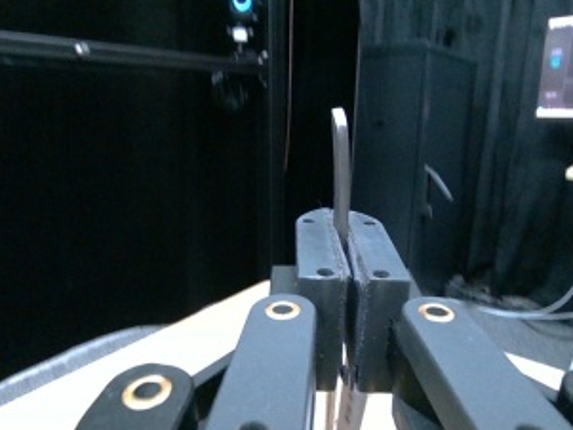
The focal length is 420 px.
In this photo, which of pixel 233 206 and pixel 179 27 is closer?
pixel 179 27

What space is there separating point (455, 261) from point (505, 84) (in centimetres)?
85.4

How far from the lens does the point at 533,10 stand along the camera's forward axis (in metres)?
1.70

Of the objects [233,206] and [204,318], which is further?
[233,206]

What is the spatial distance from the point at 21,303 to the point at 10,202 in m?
0.26

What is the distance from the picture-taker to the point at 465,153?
6.150ft

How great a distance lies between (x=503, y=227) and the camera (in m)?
1.89

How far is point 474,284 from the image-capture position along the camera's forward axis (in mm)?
2028

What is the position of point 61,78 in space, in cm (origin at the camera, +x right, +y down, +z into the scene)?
(-56.6, -34.4, 106.0)

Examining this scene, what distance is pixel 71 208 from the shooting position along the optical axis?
113.4 cm

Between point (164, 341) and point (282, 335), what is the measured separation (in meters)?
0.53

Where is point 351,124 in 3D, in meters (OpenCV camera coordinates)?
(0.232, -0.321, 1.467)

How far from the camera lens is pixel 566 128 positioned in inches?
65.69

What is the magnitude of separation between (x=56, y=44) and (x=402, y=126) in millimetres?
1098

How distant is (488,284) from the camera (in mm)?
1995

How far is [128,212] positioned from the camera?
1.26 meters

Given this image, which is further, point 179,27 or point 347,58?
point 347,58
